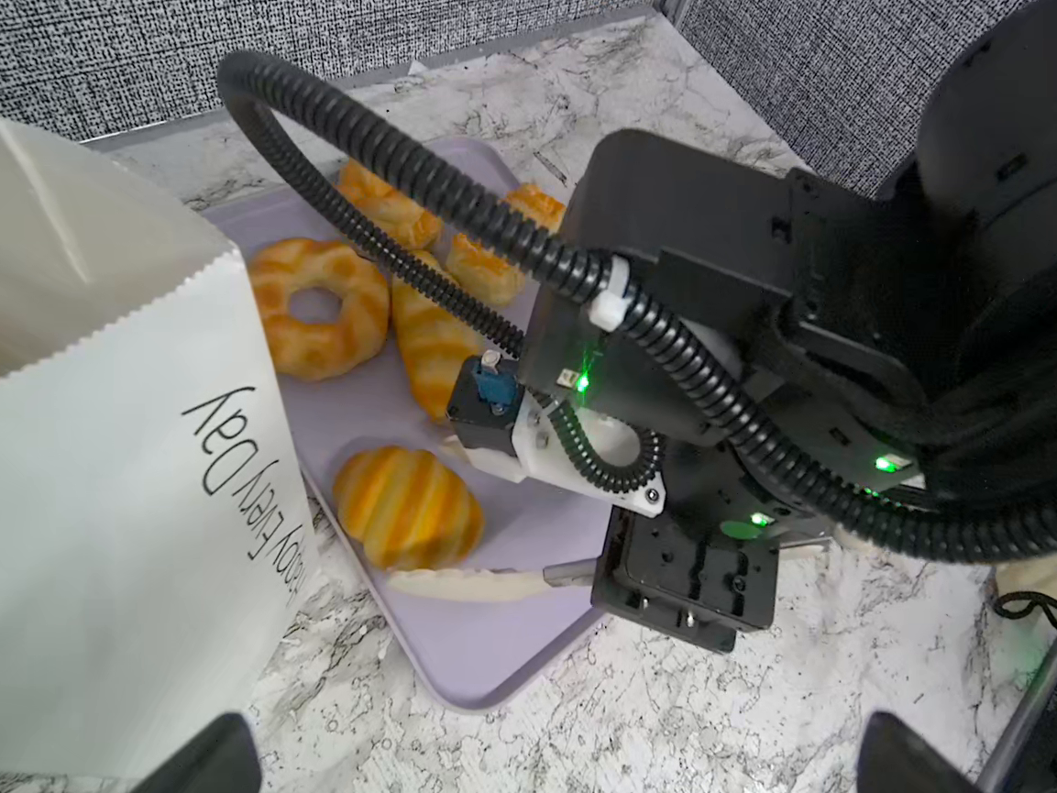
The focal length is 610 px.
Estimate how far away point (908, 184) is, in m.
0.154
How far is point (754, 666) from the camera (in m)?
0.409
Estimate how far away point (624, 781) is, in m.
0.358
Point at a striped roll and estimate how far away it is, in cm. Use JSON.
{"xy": [406, 504], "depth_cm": 35.8}
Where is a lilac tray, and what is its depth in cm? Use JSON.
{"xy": [465, 652], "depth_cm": 36.4}
